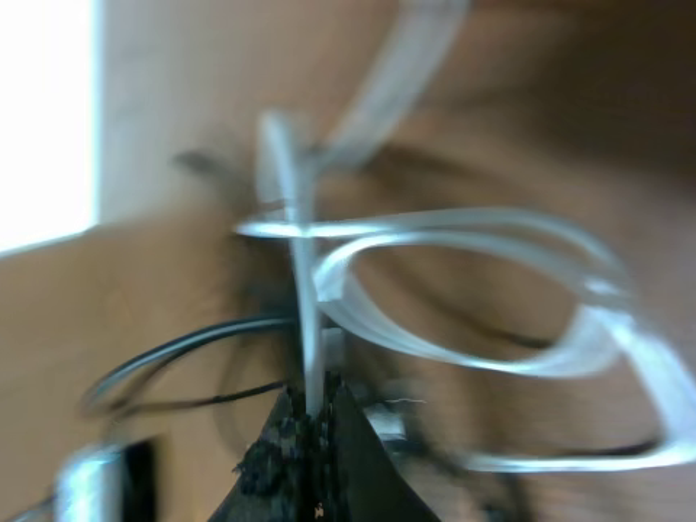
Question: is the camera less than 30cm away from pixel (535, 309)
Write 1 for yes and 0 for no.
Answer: 1

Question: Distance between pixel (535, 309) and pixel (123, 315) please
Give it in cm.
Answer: Around 78.9cm

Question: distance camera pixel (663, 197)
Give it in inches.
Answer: Around 4.4in

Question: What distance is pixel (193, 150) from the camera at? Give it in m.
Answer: Around 0.323m

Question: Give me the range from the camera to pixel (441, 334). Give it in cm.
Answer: Around 18.0cm

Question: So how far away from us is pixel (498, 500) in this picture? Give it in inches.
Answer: Around 7.2in

